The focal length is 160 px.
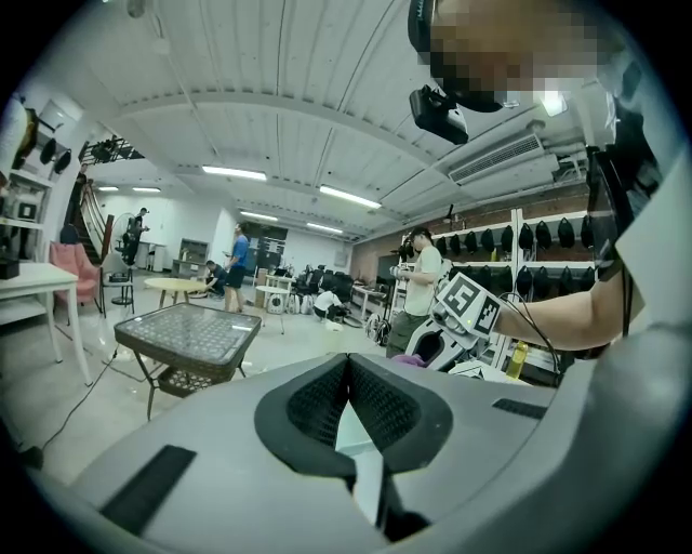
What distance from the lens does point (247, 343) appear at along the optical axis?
72.1cm

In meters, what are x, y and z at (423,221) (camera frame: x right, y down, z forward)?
(1.811, -1.268, 3.509)

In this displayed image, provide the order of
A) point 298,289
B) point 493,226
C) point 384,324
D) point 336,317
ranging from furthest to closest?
point 298,289 > point 336,317 > point 384,324 > point 493,226

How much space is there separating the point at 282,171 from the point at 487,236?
3690mm

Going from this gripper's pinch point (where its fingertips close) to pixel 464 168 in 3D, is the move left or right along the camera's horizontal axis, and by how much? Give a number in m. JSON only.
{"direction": "right", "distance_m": 1.600}

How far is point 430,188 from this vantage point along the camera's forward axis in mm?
2727

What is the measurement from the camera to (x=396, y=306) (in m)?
3.10

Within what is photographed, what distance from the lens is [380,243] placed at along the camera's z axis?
486.3 cm

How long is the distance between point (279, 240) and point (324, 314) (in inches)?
118.84

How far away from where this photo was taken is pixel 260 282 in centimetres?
351.4

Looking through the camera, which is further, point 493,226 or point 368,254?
point 368,254

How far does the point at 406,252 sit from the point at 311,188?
254.4 centimetres

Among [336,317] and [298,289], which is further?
[298,289]

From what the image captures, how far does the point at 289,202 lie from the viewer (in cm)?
438.1

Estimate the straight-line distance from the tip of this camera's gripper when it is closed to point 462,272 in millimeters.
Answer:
2206

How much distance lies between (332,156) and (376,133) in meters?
1.01

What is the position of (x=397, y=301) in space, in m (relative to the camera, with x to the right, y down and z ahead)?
(1.010, 0.511, 3.099)

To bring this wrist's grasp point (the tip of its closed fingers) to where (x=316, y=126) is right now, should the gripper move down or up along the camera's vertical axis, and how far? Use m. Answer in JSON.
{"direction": "up", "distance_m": 2.092}

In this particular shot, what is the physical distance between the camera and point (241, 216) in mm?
4690

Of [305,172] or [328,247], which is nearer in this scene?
[305,172]

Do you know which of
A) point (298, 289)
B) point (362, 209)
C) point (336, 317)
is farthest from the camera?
point (298, 289)

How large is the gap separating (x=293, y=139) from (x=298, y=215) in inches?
114.94

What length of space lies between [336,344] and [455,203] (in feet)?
10.62

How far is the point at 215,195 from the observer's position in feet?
11.81

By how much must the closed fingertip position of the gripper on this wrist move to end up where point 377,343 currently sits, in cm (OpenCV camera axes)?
(54.7, 113.0, 256.8)

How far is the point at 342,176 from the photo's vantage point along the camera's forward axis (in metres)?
2.97

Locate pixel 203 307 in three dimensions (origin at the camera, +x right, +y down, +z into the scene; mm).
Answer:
(-1027, 235, 951)
